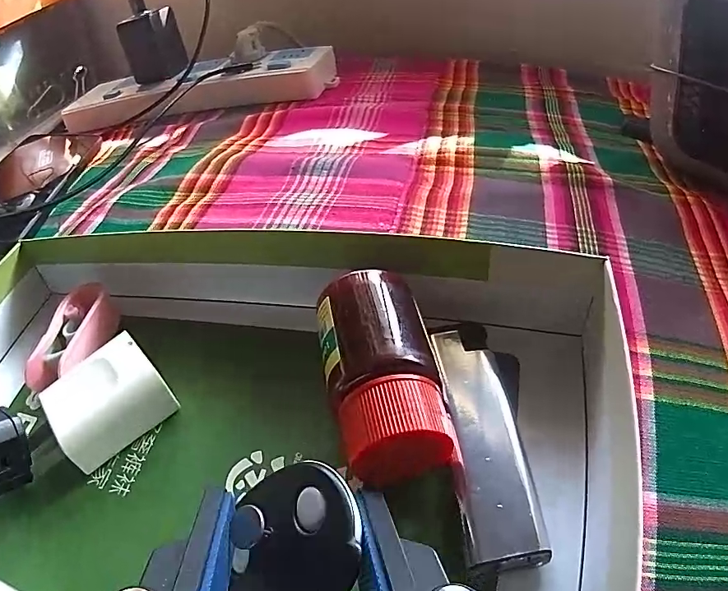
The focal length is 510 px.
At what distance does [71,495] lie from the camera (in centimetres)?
13.4

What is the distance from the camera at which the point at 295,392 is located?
0.160 metres

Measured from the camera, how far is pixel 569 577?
0.108 meters

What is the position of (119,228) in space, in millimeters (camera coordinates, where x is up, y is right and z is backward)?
(40, -131, -253)

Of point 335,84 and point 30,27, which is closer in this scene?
point 335,84

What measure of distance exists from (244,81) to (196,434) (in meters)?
0.304

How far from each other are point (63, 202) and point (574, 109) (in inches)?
14.23

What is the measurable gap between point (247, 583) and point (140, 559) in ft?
0.141

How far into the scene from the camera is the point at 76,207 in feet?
0.939

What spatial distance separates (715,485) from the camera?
0.123 metres

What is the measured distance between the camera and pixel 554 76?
0.386 metres

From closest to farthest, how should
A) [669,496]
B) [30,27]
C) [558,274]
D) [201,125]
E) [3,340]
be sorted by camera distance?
1. [669,496]
2. [558,274]
3. [3,340]
4. [201,125]
5. [30,27]

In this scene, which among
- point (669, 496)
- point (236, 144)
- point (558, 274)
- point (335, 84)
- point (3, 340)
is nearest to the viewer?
point (669, 496)

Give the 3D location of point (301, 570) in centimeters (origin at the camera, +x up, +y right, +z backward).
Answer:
(-5.9, -1.2, -9.7)

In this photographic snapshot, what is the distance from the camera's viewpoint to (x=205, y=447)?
0.146m

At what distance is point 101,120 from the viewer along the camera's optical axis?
39.8cm

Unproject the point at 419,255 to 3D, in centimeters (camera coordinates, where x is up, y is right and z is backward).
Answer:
(1.3, 1.8, -16.2)

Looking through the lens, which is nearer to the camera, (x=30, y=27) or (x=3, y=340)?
(x=3, y=340)

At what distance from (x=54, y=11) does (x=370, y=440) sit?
64.3 centimetres

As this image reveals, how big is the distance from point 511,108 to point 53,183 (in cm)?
32.2

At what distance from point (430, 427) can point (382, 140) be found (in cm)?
21.9

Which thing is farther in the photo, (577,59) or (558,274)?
(577,59)

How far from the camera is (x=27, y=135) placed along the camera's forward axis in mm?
473
